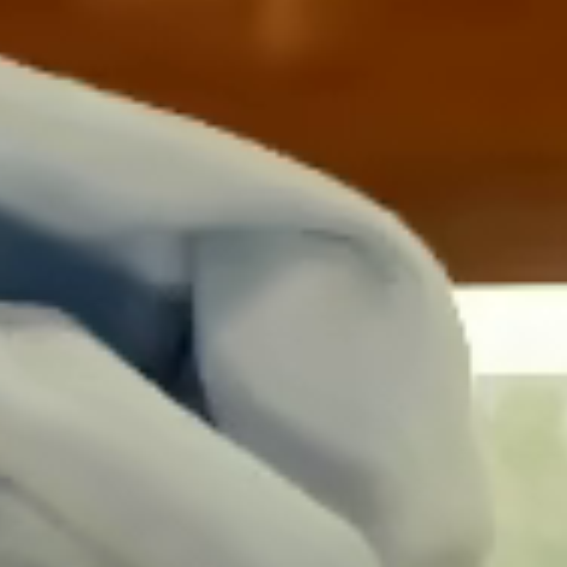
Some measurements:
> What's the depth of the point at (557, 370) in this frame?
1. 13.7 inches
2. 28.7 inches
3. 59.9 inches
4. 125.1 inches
2
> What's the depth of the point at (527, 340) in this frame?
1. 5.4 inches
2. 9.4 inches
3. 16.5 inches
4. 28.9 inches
4
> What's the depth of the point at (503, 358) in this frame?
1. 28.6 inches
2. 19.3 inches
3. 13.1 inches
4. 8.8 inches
1
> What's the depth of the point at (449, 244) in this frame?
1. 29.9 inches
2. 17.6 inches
1
